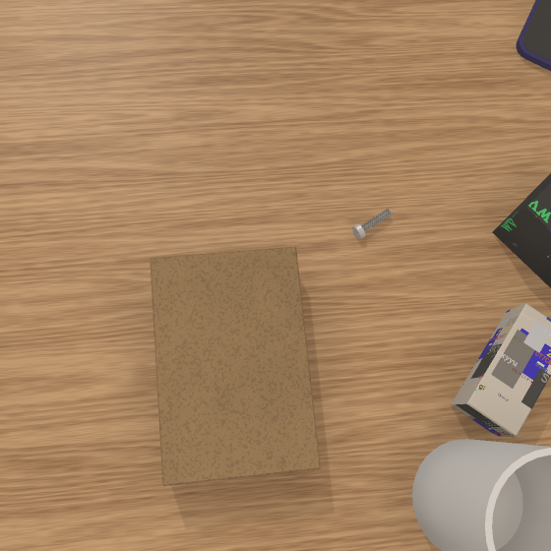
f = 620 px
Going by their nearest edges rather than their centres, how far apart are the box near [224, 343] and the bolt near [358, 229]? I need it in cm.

4.4cm

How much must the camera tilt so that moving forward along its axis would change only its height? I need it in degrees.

13 deg

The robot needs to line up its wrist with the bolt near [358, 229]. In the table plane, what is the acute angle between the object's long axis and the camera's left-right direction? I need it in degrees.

34 deg

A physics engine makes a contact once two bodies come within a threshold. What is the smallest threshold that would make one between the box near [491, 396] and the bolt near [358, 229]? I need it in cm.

9.5cm

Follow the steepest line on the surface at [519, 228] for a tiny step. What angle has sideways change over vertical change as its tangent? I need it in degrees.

0 deg

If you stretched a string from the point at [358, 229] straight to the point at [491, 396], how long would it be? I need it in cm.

12.6cm

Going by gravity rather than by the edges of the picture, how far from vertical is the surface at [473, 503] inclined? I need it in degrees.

0 deg

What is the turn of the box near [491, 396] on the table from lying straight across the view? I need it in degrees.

56 deg

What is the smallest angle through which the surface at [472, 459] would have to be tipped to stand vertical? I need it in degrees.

0 deg

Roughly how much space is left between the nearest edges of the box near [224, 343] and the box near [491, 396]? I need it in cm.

8.7cm

